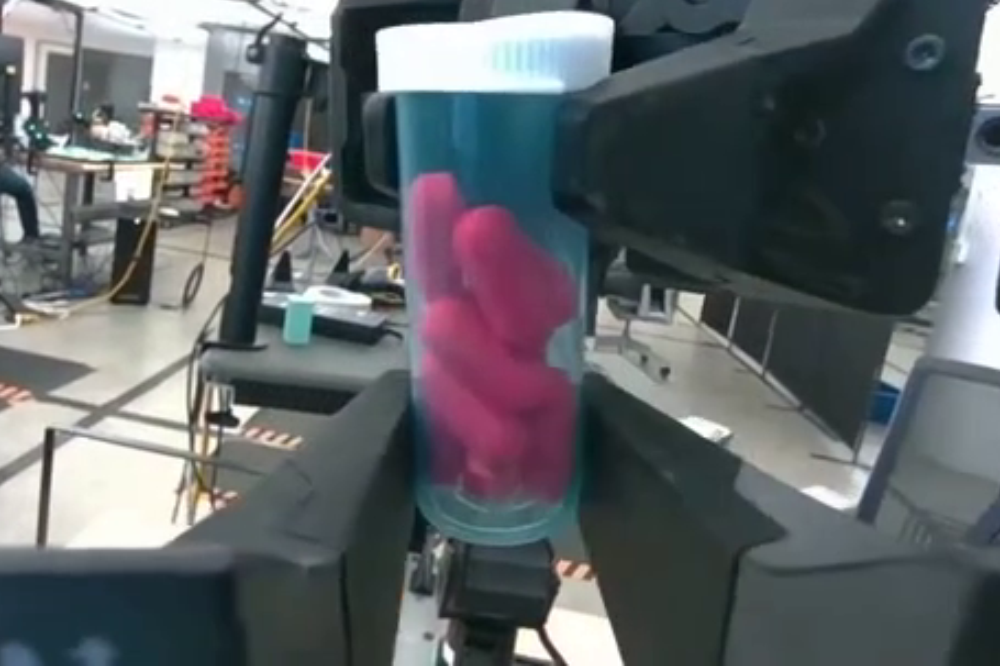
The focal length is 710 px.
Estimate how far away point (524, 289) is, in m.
0.083
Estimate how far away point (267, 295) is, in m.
1.020
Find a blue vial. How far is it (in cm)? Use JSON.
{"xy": [478, 75], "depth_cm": 7.5}
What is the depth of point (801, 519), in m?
0.062
